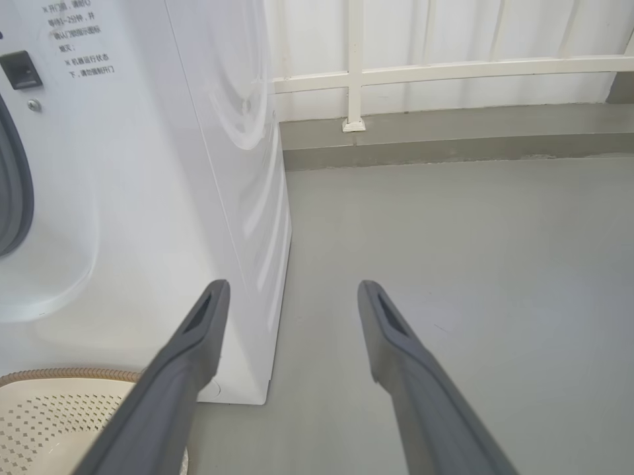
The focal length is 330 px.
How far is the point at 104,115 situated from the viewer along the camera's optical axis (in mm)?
179

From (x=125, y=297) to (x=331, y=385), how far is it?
31.4 centimetres

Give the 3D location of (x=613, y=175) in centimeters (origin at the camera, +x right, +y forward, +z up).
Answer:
(73.5, 85.9, 15.4)

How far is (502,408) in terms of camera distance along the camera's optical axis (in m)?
0.441

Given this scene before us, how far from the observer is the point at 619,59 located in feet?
2.910

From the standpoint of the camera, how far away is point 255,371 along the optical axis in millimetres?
381

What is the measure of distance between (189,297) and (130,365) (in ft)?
0.576

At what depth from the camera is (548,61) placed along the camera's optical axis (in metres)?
0.896

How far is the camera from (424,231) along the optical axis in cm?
74.0

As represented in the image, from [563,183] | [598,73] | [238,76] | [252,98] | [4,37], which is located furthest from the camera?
[598,73]

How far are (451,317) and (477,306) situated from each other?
0.054m

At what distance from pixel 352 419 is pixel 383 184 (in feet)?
2.020

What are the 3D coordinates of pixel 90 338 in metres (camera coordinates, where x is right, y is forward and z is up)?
(-0.253, 0.337, -0.114)

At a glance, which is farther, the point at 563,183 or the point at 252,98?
the point at 563,183

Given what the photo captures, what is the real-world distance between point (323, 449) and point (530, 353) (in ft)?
1.088

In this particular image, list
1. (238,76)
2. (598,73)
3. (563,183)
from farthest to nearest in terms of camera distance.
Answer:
1. (598,73)
2. (563,183)
3. (238,76)

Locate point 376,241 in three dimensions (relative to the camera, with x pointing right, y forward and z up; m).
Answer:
(0.125, 0.721, -0.008)

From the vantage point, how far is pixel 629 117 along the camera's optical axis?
3.155ft

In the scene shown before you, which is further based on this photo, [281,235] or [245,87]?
[281,235]

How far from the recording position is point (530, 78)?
0.987 metres

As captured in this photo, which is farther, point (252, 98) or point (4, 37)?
point (252, 98)

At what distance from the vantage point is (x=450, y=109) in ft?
3.441

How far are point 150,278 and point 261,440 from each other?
28.2cm
